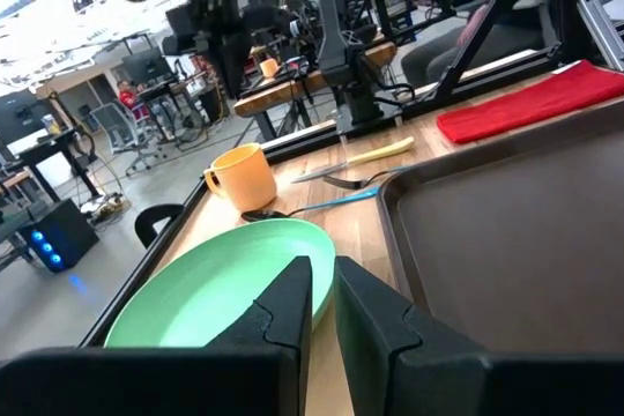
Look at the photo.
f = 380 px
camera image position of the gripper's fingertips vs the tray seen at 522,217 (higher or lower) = Lower.
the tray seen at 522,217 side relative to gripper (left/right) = Right.
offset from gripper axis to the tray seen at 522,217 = Right 8.3 in and down 2.9 in.
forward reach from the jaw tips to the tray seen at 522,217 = 9.4 in.
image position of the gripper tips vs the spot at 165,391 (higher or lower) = Higher.
